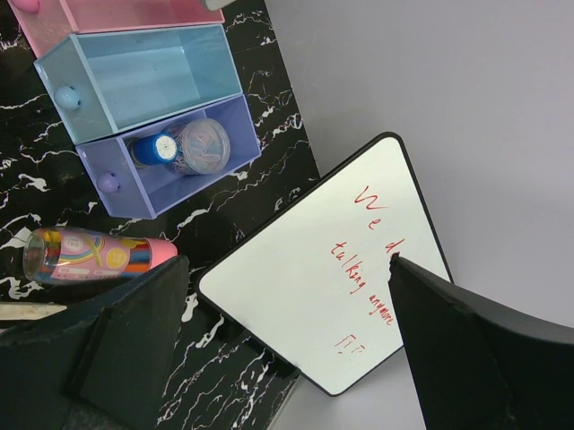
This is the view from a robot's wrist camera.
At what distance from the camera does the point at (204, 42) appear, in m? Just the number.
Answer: 0.389
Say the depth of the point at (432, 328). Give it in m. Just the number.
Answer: 0.102
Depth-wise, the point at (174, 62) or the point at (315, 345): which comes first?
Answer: point at (174, 62)
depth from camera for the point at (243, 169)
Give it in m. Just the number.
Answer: 0.500
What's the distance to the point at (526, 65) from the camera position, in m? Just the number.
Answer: 0.408
